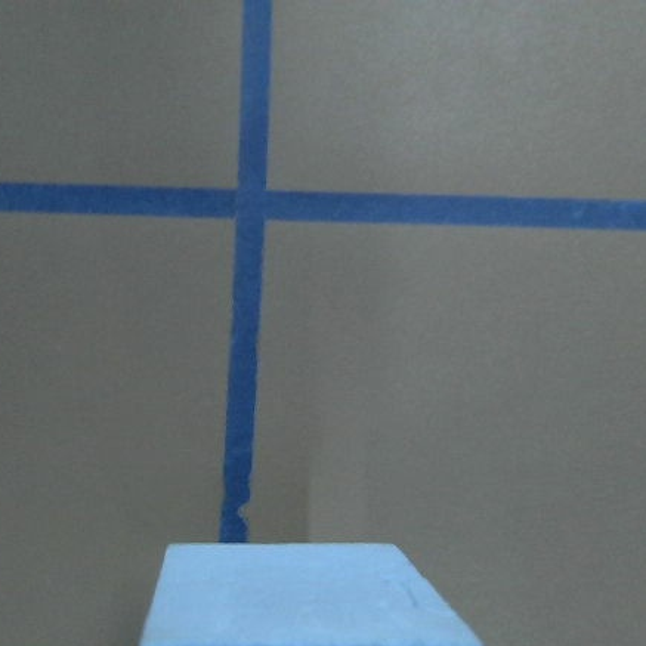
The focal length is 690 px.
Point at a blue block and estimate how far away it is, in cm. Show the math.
Pixel: (256, 627)
Edge pixels: (145, 626), (467, 626)
Size in pixels = 467 − 145 = 322 px
Real size ≈ 6.3 cm
Depth = focal length × real size / size in pixels = 690 × 6.3 / 322 = 13.5 cm
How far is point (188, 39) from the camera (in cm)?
23.0
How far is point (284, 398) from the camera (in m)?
0.231
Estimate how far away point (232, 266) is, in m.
0.231
